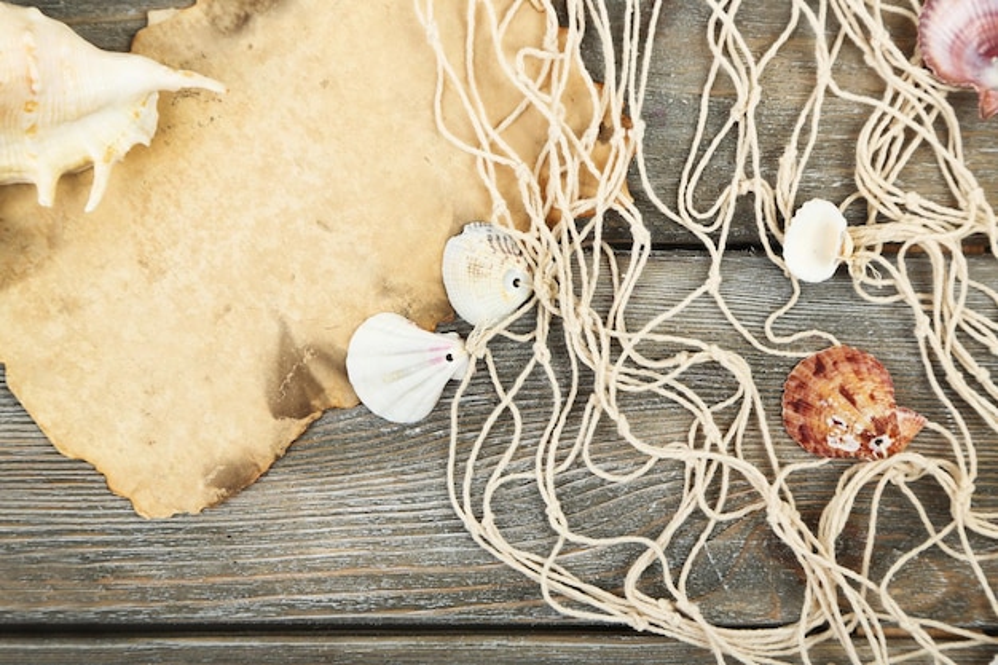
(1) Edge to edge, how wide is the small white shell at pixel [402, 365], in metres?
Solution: 0.029 m
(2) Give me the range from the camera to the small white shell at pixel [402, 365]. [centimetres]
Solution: 34.5 cm
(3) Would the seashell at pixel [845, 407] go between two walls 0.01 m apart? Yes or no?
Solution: no
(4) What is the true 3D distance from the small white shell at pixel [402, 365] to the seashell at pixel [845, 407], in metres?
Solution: 0.122 m
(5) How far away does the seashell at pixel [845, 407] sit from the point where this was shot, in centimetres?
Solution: 34.5 cm
